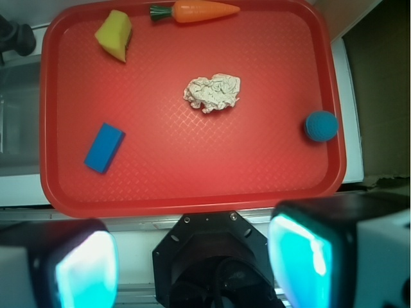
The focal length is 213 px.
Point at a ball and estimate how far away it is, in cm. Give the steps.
Location: (321, 125)
Opposite edges: (304, 126), (338, 126)
Size in pixels = 338 - 304 = 34 px
Actual size ≈ 4.1 cm
Distance = focal length · actual size / size in pixels = 213 · 4.1 / 34 = 25.7 cm
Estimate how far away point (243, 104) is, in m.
0.286
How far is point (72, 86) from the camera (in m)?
0.285
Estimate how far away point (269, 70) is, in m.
0.289
